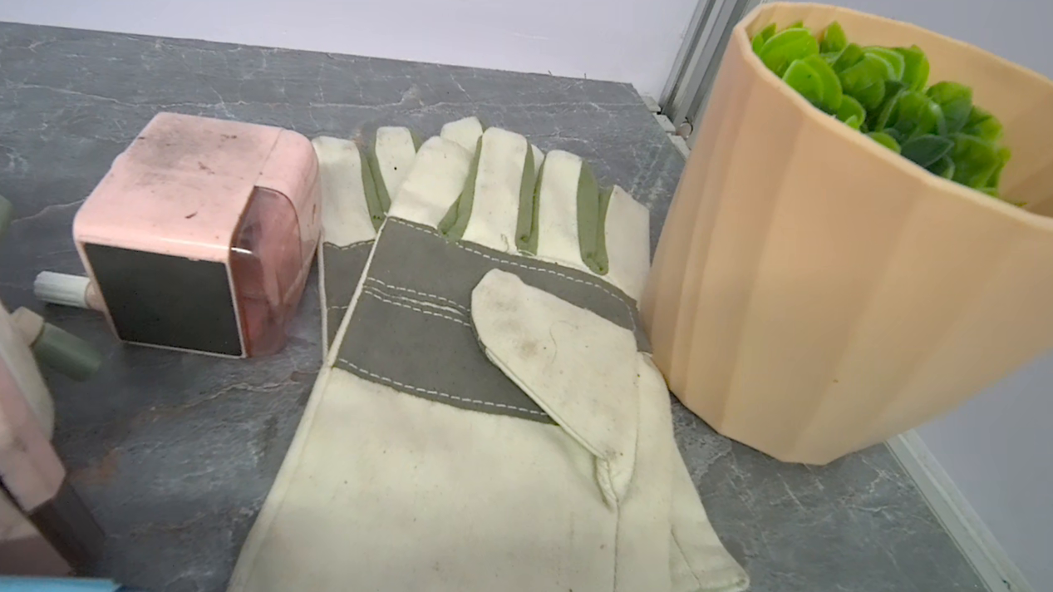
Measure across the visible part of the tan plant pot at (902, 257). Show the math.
True size ≈ 13.8 cm
Edges: (869, 445), (1007, 60)
Size in the image = √((1007 - 869)² + (445 - 60)²) = 409 px
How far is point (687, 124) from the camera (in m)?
0.421
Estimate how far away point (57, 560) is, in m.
0.140
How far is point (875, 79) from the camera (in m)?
0.183
